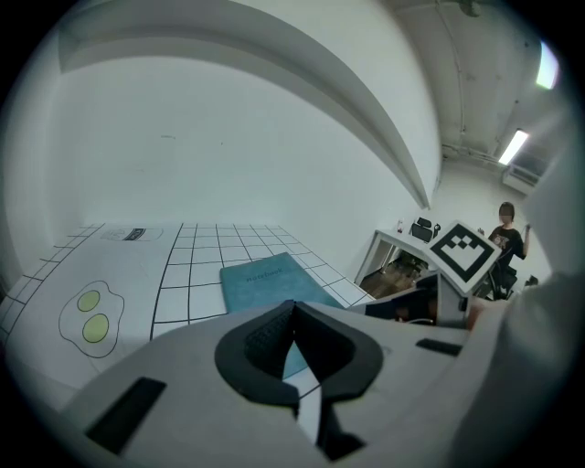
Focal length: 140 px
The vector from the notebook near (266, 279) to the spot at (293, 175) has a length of 47.7 cm.
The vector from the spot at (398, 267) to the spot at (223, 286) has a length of 315.7 cm.
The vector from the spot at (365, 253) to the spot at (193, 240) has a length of 146.0 cm.
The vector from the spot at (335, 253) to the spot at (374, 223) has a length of 54.4 cm.
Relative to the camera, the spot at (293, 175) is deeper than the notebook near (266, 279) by 33.3 cm.
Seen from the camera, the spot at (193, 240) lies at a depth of 32.8 cm.
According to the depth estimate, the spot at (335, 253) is 101.0 cm from the camera.
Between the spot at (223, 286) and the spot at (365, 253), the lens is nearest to the spot at (223, 286).
